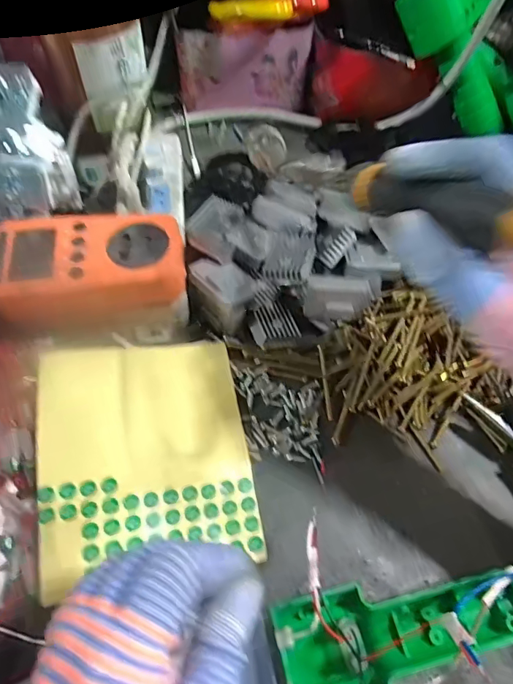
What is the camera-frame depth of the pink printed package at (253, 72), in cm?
46.6
